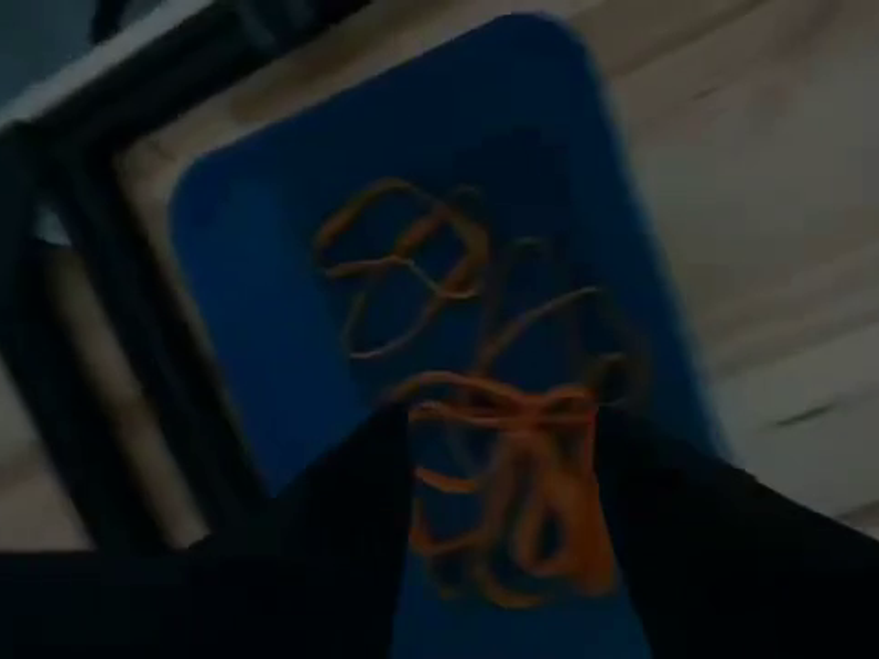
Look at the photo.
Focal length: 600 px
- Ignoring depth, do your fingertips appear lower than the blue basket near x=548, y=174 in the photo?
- Yes.
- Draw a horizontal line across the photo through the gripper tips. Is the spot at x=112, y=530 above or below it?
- The spot at x=112, y=530 appears below the gripper tips in the photo.
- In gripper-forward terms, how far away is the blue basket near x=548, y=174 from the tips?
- Still 12.1 cm.
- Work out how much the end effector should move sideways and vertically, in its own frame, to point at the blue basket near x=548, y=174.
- It's 2.2 cm right and 3.7 cm up in the gripper's frame.
